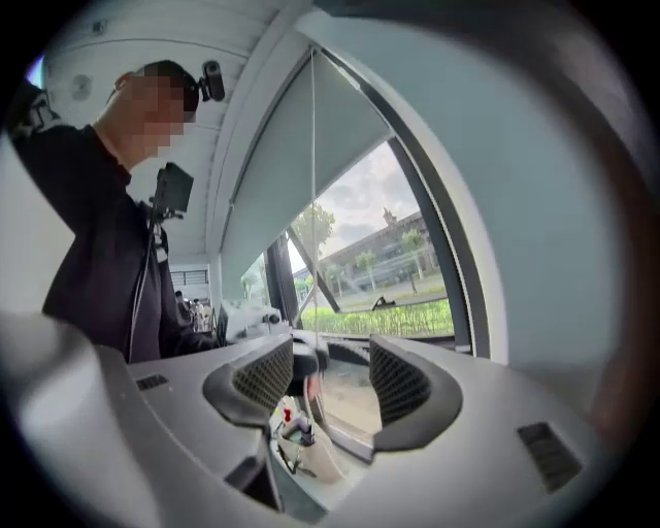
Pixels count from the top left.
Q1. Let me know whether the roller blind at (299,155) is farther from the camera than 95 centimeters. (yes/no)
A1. No

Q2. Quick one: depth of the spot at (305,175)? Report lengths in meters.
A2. 0.604 meters

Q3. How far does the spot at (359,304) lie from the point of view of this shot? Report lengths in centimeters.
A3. 86.7 centimeters

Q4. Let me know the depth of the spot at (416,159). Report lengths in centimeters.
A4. 29.2 centimeters

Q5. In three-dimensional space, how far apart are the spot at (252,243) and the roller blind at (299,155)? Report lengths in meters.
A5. 0.774 meters

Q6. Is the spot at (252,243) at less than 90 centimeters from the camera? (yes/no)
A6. No

